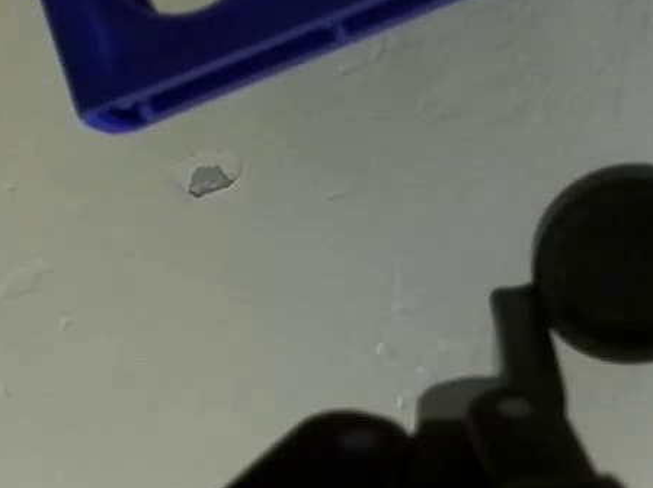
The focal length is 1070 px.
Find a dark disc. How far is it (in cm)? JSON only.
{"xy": [636, 259], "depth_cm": 16.6}
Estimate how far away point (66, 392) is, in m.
0.322
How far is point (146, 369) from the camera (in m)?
0.321
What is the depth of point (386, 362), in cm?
31.5
